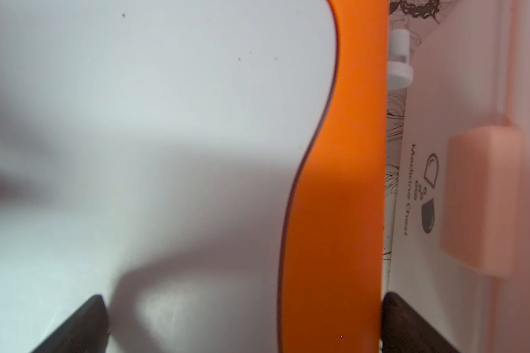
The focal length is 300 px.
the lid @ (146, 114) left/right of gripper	Left
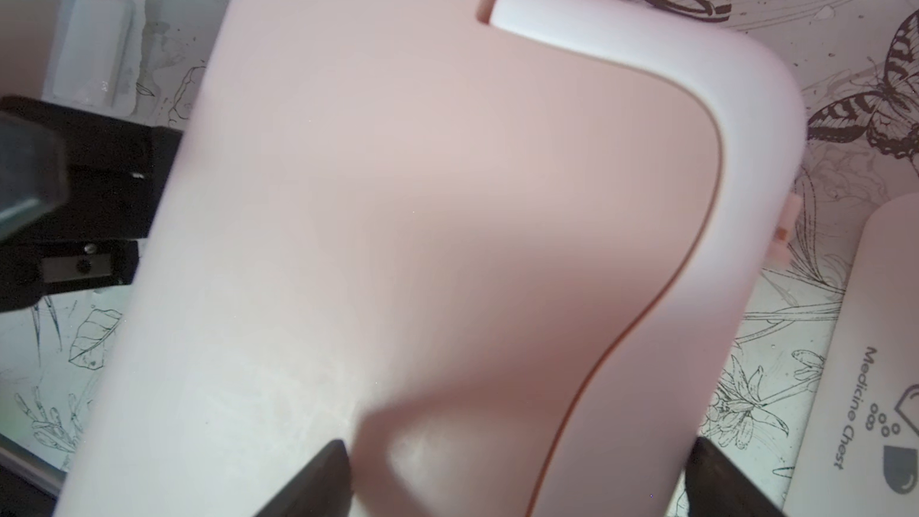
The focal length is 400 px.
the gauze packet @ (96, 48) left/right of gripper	Left
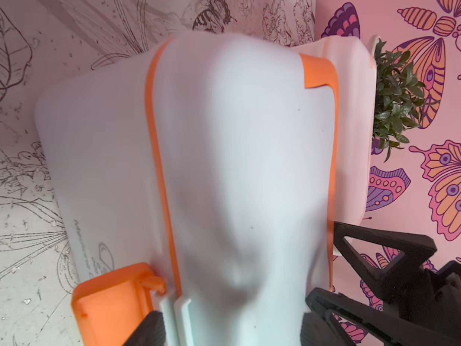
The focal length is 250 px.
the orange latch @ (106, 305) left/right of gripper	Left
